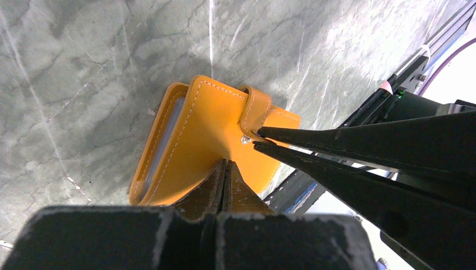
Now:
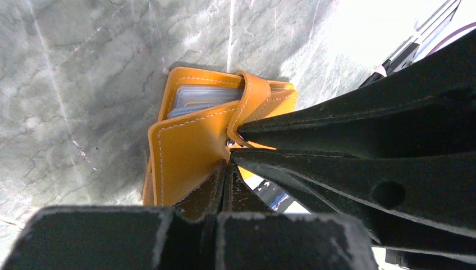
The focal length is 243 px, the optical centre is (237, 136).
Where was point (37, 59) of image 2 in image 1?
[33, 115]
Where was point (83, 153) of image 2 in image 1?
[78, 187]
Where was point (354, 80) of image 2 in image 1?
[355, 98]
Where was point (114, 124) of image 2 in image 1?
[105, 161]
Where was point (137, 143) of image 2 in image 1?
[127, 175]
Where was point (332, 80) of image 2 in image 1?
[329, 101]
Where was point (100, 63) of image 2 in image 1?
[88, 112]
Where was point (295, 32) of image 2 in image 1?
[281, 63]
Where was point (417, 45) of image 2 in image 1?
[426, 58]
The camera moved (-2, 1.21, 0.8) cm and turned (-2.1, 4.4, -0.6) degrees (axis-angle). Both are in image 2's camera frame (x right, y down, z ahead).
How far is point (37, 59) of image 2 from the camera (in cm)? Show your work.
Same point in image 1: (33, 115)
Lens distortion: small
Without the rotation = (33, 115) rotated by (2.1, -4.4, 0.6) degrees = (-2, 102)
Disparity in y = 102 − 59 = 43 px
Pixels from centre = 102 − 136 = -34 px
Depth = (focal length × move down − pixels from centre × move ahead) ÷ disparity = (243 × 1.21 − (-34) × 0.8) ÷ 43 = (294.03 − (-27.2)) ÷ 43 = 321.23 ÷ 43 = 7.5 cm
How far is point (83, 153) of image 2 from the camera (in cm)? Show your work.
Same point in image 1: (78, 187)
Lens distortion: small
Without the rotation = (78, 187) rotated by (2.1, -4.4, 0.6) degrees = (51, 178)
Disparity in x = 51 − 83 = -32 px
Pixels from centre = 51 − 237 = -186 px
Depth = (focal length × move right − pixels from centre × move ahead) ÷ disparity = (243 × (-2) − (-186) × 0.8) ÷ (-32) = (-486 − (-148.8)) ÷ (-32) = -337.2 ÷ (-32) = 10.5 cm
